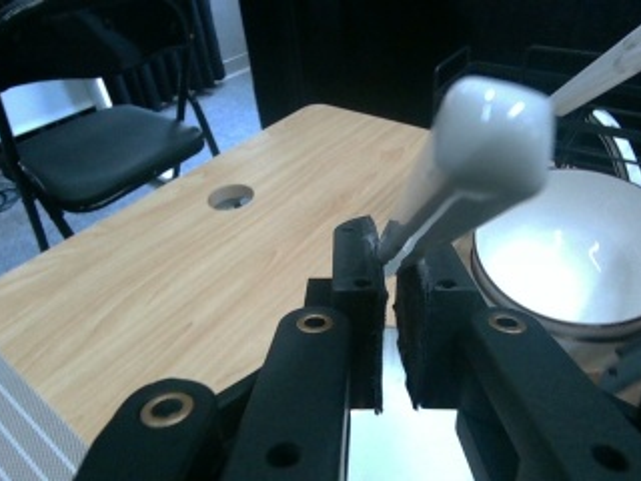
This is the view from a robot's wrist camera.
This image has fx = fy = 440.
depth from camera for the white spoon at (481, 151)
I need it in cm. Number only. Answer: 4.1
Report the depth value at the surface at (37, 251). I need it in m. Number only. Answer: 1.463
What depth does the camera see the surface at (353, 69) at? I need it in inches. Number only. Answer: 60.5
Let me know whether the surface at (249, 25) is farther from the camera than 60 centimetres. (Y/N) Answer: Y.
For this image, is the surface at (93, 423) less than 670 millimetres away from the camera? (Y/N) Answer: Y.
